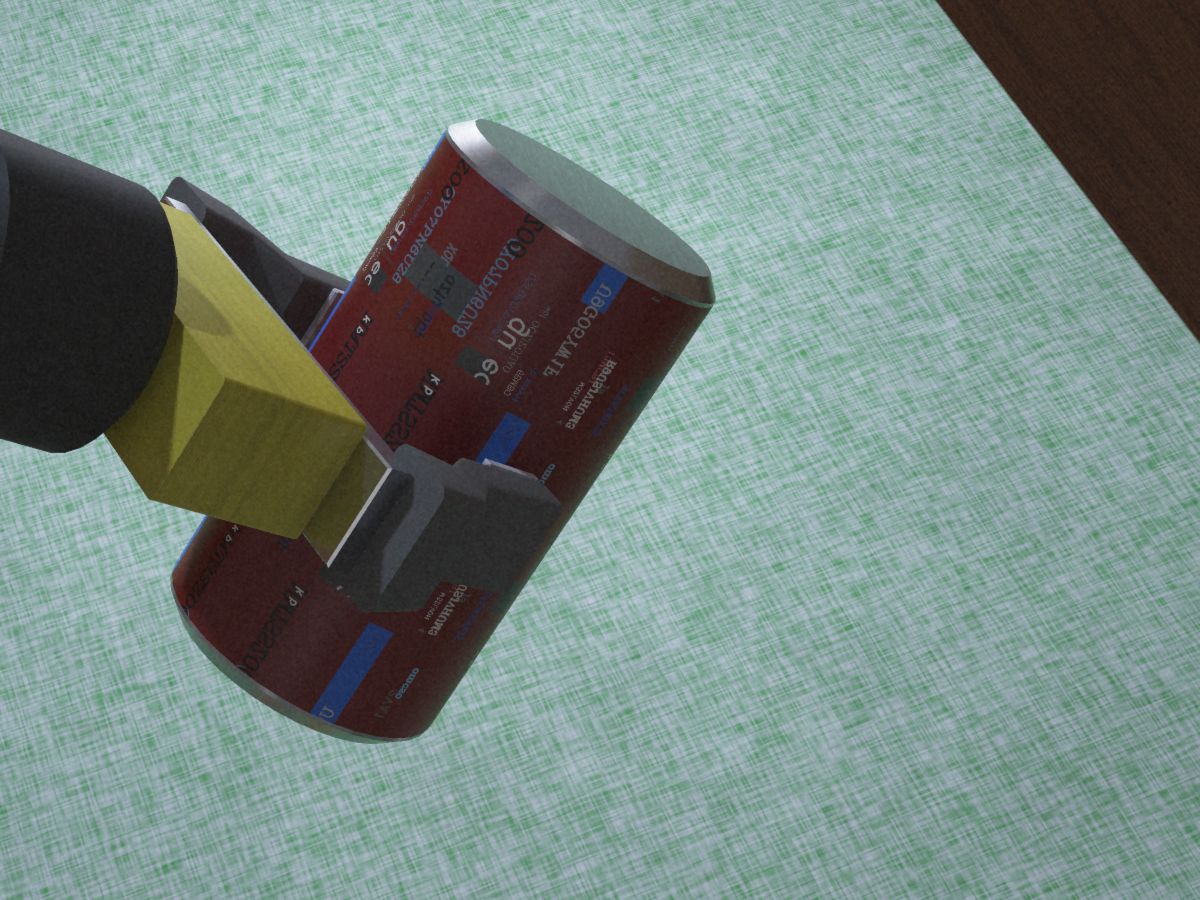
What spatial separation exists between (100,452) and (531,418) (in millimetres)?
485

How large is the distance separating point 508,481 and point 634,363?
3.6cm

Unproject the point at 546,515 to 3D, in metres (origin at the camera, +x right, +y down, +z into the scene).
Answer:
(-0.011, 0.013, 0.425)

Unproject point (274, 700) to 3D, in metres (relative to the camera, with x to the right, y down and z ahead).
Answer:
(-0.067, 0.051, 0.444)

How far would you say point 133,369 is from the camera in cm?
37.7

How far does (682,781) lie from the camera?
78.6cm

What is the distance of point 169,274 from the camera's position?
38.0 centimetres

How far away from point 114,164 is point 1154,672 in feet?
1.65

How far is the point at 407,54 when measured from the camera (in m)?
1.01

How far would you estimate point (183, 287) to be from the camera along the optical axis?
0.40 metres

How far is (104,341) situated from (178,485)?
28 mm

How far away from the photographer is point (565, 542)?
84.9 centimetres

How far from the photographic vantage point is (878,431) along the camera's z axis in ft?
2.90

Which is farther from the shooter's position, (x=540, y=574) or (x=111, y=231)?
(x=540, y=574)

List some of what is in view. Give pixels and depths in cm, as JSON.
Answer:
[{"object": "can", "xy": [452, 366], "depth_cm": 42.5}]

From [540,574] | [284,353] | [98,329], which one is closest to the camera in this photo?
[98,329]

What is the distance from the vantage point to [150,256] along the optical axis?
14.88 inches

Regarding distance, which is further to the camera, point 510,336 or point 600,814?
point 600,814
